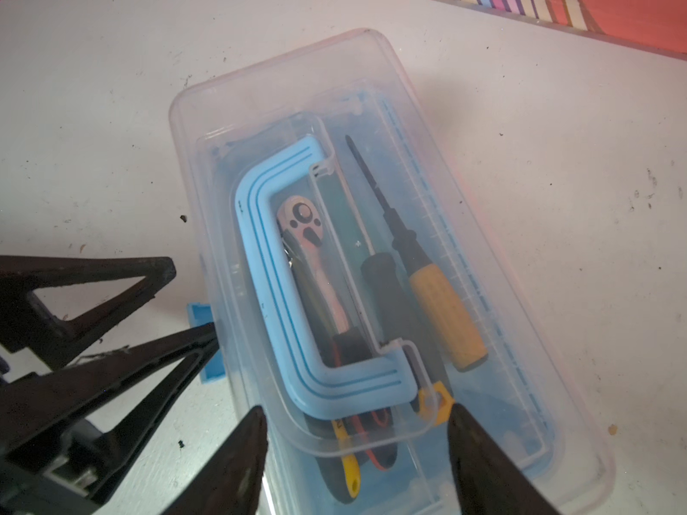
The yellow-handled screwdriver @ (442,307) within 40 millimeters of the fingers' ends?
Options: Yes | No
No
